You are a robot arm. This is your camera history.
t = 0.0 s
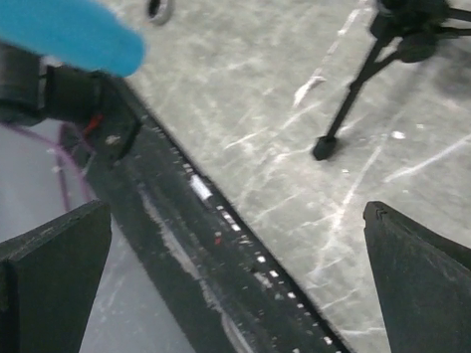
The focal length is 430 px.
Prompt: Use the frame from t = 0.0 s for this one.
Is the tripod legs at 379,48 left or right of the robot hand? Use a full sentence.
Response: The tripod legs at 379,48 lies to the gripper's right.

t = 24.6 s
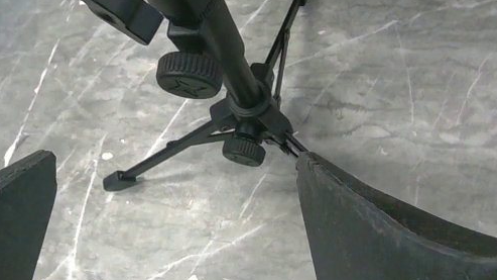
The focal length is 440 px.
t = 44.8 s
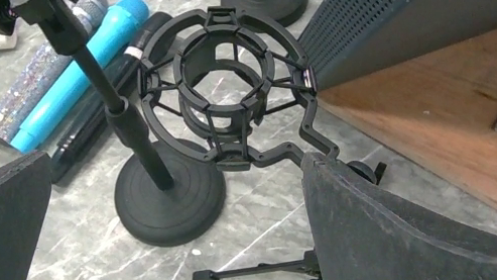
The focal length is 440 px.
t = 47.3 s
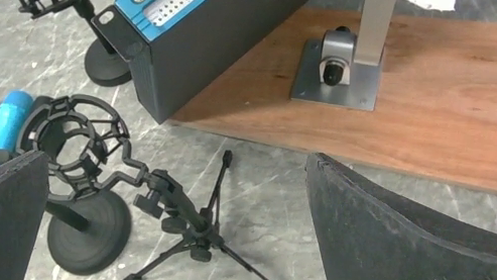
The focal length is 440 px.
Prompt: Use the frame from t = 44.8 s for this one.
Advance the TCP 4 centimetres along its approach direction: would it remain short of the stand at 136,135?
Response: yes

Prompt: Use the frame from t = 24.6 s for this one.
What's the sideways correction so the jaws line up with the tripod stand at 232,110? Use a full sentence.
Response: Measured sideways from the fingers, the position of the tripod stand at 232,110 is 2.6 centimetres to the right.

